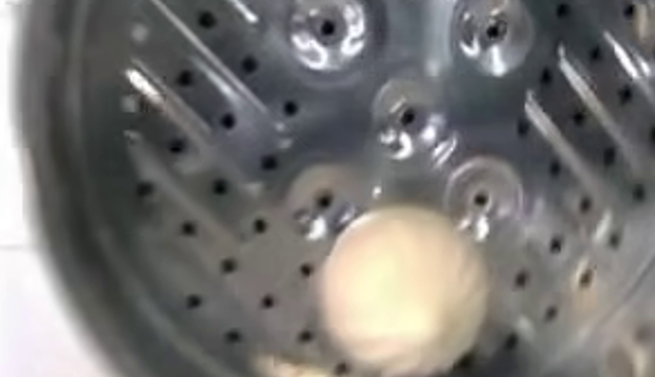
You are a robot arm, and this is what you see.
- Quick one: the point at (37, 191) nearer the lens than the point at (241, 250)? True or false?
- true
- How far back from the lens is the point at (481, 3)?
- 33.1 cm.
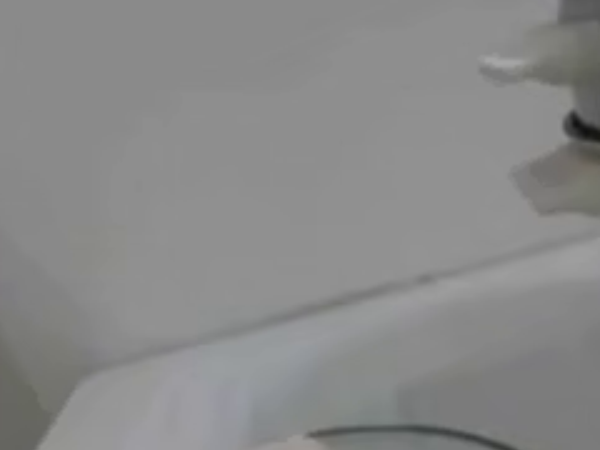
- Quick one: the point at (266, 141) nearer the lens than the point at (573, 318)? True or false?
- false
- How far back from the lens is the point at (388, 308)?
- 68.3 cm.
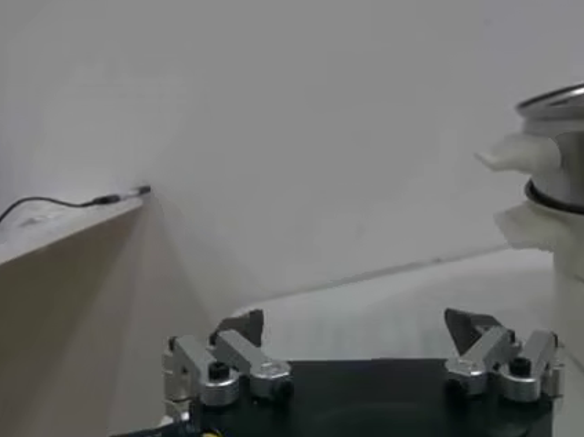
- Quick one: the point at (446, 248) nearer the lens than the point at (112, 404)? True or false?
- true
- How far back from the lens is the point at (536, 203)?
- 33.1 cm.
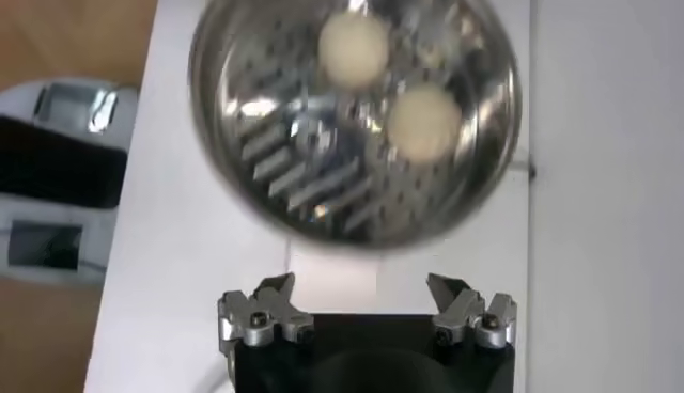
- Quick one: the point at (321, 362) nearer the lens than the point at (173, 182)? True or false?
- true
- How far back from the lens is the point at (210, 139)?
- 29.8 cm.
